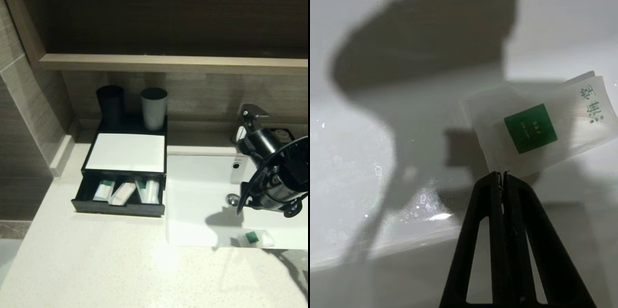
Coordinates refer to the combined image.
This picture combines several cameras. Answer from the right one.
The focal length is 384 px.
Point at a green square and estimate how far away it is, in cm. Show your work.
Location: (543, 125)
Endpoints: (511, 137), (551, 121)
Size in the image = √((551 - 511)² + (137 - 121)²) = 43 px
Real size ≈ 2.8 cm
Distance = focal length · real size / size in the image = 384 · 2.8 / 43 = 25.0 cm
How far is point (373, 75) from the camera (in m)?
0.255
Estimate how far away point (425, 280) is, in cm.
26.6
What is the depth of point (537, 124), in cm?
25.1
